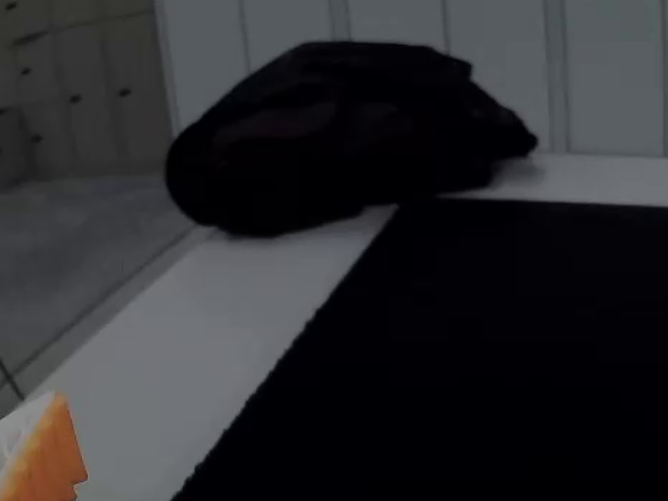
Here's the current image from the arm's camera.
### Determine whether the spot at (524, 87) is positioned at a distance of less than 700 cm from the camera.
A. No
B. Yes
B

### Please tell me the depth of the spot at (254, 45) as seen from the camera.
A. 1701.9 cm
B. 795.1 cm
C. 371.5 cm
C

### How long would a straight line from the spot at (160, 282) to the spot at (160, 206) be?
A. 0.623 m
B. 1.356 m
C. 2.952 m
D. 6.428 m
C

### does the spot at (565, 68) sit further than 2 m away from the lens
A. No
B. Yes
B

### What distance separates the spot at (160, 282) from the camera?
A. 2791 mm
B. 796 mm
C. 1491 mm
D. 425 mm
B

